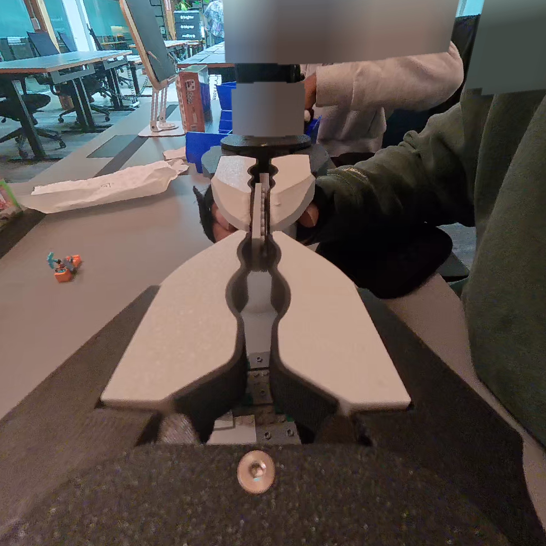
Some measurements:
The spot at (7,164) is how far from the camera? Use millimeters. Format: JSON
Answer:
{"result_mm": 2767}
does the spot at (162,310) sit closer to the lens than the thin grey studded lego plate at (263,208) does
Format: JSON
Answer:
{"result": true}
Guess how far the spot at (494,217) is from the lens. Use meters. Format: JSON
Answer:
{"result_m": 0.262}
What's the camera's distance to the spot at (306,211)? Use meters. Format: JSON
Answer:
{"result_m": 0.254}
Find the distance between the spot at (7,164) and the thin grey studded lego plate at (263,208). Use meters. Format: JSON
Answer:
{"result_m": 3.739}
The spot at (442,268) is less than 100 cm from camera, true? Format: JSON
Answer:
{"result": true}
